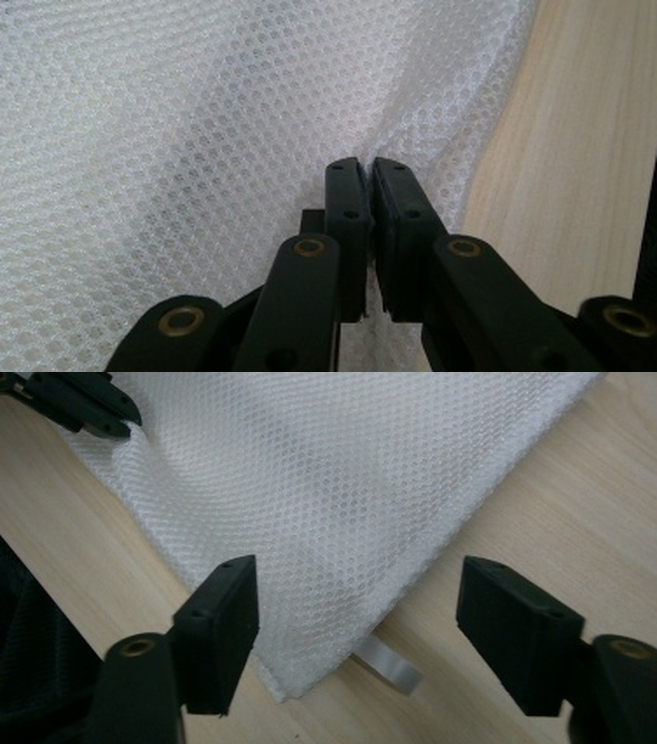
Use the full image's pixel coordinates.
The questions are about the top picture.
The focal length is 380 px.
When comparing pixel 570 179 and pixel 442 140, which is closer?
pixel 442 140

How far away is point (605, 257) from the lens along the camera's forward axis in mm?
114

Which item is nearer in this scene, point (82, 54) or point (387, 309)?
point (387, 309)

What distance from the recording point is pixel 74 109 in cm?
11.8

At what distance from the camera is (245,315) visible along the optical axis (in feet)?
0.22

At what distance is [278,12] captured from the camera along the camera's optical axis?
12.5 cm

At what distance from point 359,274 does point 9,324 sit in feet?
0.27

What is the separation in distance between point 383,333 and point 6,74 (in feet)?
0.45

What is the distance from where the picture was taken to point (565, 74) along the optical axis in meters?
0.13

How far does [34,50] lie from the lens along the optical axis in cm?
12.2

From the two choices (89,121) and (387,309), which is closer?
(387,309)

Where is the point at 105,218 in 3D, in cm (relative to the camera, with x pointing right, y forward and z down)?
(-6.4, 11.0, 0.9)

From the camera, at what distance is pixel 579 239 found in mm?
115

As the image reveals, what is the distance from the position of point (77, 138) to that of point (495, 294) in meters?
0.12

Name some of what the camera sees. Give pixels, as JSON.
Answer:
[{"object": "mesh", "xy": [186, 138]}]

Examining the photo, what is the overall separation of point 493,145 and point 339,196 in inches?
2.46

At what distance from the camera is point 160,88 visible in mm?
121

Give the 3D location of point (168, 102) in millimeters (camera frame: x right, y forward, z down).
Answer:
(-50, 120, -26)
